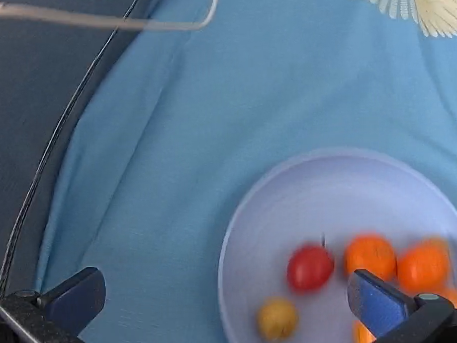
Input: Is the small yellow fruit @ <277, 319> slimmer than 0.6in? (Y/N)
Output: N
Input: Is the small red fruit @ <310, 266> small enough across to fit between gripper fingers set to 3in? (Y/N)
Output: Y
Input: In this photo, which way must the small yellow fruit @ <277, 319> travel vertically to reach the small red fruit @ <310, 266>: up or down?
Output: up
